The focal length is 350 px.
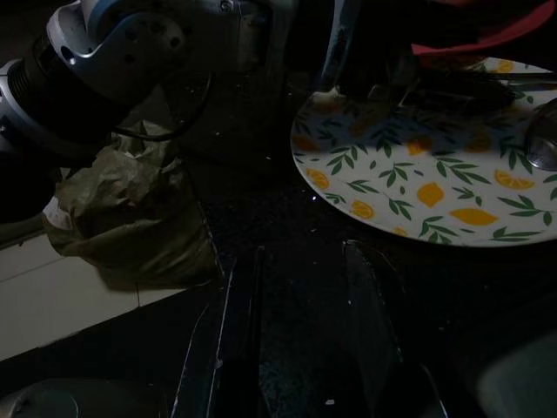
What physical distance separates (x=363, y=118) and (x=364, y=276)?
0.613 feet

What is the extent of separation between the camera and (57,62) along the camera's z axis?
0.186 meters

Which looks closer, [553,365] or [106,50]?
[553,365]

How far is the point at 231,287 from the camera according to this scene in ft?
0.264

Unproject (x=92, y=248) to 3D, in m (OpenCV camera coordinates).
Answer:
(-0.448, 0.115, 0.844)

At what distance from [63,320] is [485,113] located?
1.106 meters

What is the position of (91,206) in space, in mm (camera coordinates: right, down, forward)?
(-422, 13, 790)

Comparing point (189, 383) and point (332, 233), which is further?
point (332, 233)

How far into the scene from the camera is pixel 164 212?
85.0 cm

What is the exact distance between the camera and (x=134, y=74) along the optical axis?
7.55 inches

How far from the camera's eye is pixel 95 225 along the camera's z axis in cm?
82.7

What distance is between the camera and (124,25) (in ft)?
0.568

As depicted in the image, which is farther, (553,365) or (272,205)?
(272,205)

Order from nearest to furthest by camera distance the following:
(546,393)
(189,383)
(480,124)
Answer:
(189,383), (546,393), (480,124)

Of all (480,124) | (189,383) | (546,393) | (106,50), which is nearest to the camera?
(189,383)

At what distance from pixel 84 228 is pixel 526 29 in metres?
0.871

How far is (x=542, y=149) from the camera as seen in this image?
20.0 cm

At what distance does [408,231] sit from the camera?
0.178m

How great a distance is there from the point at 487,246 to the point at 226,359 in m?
0.145

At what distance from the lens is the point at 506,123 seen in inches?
9.01

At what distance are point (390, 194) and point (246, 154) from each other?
0.344ft

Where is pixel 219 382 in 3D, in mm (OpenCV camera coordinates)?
(-10, 32, 61)

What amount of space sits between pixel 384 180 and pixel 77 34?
0.610 ft
